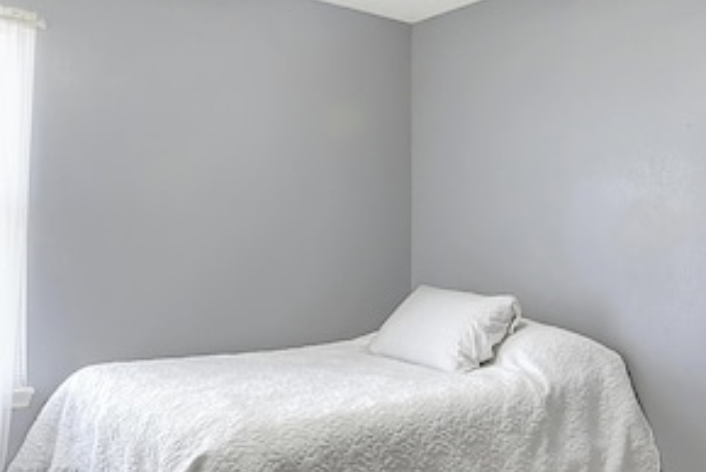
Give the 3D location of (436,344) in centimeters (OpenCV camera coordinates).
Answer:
(34, 43, 317)

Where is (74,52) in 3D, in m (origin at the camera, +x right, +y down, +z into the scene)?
(-1.12, -0.74, 3.27)

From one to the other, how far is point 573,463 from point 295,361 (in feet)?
3.78

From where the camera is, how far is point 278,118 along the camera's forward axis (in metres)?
3.88

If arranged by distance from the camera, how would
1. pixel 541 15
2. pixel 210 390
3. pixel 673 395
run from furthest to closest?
pixel 541 15
pixel 673 395
pixel 210 390

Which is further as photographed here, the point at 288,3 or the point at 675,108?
the point at 288,3

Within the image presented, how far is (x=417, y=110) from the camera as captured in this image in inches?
172

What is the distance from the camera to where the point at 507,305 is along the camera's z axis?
3.22 m

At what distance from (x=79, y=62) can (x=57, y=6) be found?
0.23 metres

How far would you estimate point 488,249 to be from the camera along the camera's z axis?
12.9 ft

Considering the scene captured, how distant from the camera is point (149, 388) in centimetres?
267

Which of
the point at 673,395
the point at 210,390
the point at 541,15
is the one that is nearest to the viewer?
the point at 210,390

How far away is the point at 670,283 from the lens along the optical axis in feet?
10.3

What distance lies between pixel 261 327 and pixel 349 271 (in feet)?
1.91

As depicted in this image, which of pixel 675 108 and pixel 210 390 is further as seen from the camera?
pixel 675 108

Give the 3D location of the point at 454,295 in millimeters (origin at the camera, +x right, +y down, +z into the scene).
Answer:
(438, 260, 3452)

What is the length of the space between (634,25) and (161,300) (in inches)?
90.5

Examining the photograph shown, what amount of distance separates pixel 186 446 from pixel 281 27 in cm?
231

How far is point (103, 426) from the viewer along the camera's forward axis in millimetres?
2691

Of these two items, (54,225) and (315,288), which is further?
(315,288)

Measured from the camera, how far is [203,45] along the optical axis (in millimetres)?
3636

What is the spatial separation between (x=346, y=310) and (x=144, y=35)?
5.40 feet

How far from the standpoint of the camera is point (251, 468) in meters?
2.12
